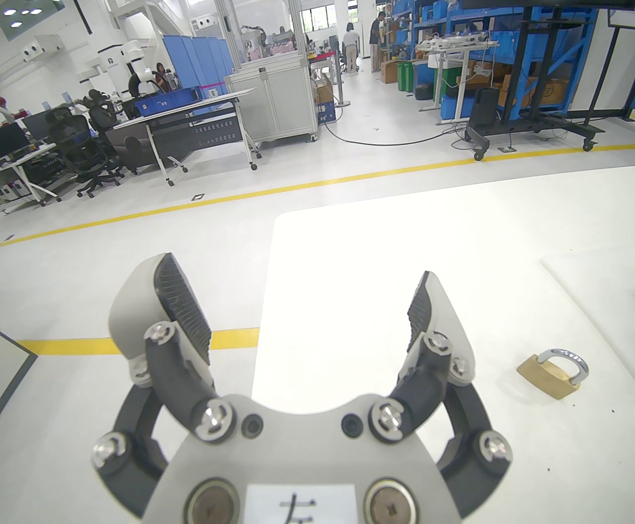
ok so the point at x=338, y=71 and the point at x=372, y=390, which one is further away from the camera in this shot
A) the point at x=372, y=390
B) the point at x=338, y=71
B
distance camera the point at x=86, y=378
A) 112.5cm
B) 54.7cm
A
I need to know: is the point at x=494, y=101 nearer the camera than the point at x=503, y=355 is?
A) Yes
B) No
B
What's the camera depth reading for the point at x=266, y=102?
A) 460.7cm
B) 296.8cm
B
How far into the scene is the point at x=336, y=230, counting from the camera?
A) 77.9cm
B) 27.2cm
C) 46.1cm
C
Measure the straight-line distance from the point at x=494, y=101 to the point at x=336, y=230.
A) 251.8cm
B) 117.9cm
A
